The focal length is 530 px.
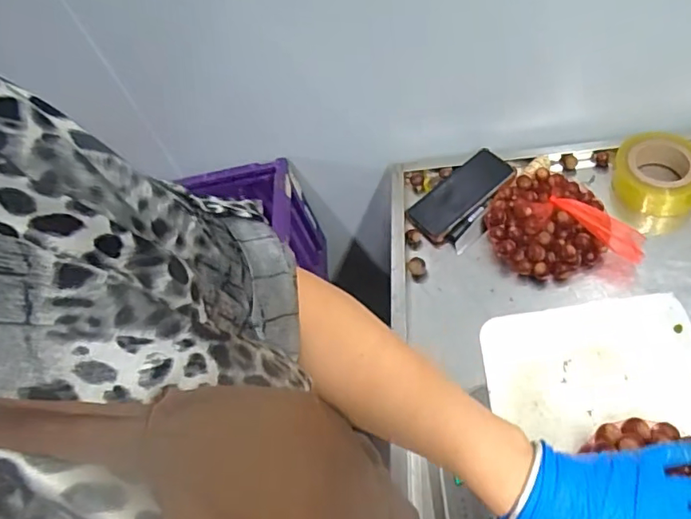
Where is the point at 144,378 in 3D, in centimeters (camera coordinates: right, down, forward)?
(-7.1, 4.2, 22.6)

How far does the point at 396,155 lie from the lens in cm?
82.1

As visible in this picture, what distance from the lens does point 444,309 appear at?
2.231 ft

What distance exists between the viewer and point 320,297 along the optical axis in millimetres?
399

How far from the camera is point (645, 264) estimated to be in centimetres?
63.5

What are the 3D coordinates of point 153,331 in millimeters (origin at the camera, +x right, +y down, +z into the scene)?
(-72, 26, 235)

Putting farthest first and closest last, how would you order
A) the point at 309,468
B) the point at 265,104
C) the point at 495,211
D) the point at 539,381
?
1. the point at 265,104
2. the point at 495,211
3. the point at 539,381
4. the point at 309,468

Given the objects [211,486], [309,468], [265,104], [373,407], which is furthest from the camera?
[265,104]

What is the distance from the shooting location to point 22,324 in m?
0.201

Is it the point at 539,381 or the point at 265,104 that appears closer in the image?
the point at 539,381

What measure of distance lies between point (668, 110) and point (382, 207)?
1.731ft

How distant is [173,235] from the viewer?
0.951 feet

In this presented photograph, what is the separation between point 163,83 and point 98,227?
611 mm

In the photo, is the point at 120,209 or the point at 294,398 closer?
the point at 120,209

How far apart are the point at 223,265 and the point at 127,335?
0.320 ft

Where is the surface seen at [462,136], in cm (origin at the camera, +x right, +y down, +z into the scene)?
(18.4, -19.2, 79.6)

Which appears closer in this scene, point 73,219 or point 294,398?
point 73,219

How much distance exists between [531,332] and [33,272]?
438mm

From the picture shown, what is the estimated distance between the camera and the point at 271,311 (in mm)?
359

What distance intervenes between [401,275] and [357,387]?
0.338 meters

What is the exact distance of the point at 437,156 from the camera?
816mm

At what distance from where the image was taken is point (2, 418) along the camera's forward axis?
0.614 feet

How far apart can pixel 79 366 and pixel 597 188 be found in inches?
29.11
